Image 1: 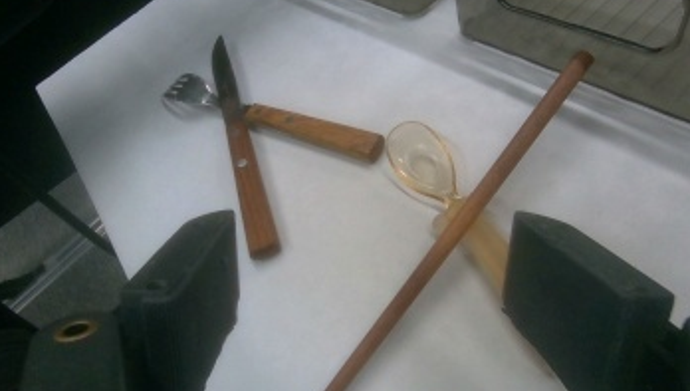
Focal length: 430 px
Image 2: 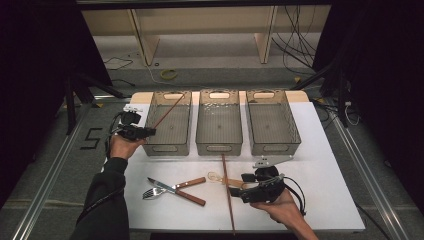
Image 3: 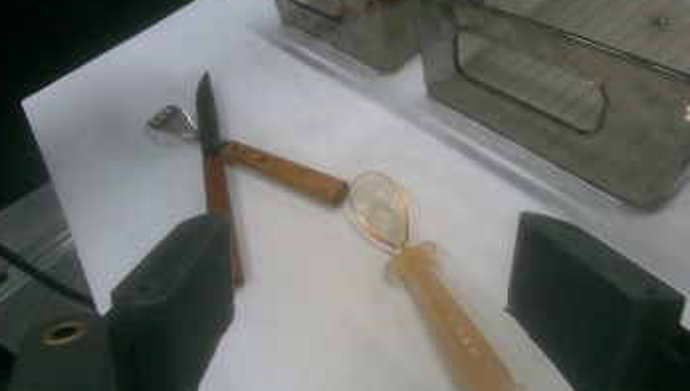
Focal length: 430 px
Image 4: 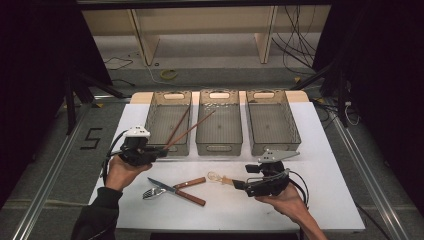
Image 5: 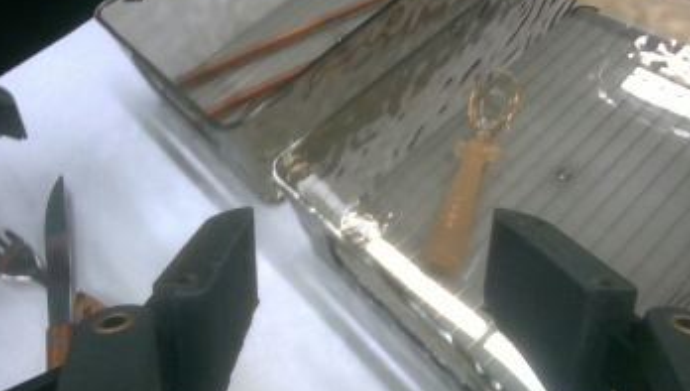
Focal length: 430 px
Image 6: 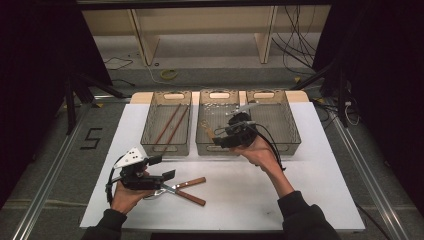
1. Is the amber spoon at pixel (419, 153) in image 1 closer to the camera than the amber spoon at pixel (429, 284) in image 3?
Nope
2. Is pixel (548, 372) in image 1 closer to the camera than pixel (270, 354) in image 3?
Yep
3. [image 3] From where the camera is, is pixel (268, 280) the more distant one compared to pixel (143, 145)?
Nope
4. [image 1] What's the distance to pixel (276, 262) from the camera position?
About 21.7 cm
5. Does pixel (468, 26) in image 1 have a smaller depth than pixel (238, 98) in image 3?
Yep
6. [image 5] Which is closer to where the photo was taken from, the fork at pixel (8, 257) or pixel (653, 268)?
Pixel (653, 268)
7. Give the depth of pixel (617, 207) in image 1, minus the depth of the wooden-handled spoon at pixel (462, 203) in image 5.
-5.2 cm
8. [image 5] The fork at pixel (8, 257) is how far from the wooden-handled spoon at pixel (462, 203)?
About 27.0 cm
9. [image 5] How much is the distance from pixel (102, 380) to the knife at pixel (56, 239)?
About 25.6 cm
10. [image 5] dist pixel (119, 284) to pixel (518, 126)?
About 25.7 cm
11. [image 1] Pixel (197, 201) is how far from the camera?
About 26.1 cm
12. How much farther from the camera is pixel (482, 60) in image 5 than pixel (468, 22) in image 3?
4.8 cm
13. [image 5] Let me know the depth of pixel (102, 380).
About 5.2 cm
